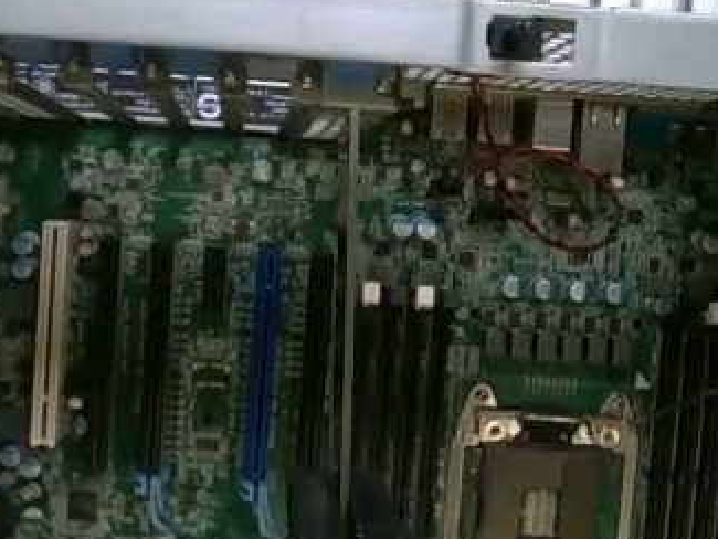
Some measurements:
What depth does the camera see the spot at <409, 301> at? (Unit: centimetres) That's 34.1 cm.
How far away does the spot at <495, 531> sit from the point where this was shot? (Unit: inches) Its depth is about 14.2 in.
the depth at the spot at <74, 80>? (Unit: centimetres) Estimated at 23.0 cm.
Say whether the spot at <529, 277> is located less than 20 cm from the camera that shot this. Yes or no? No.
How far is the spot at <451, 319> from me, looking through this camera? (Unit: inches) It's about 13.6 in away.
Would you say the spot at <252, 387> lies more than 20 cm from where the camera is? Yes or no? Yes.
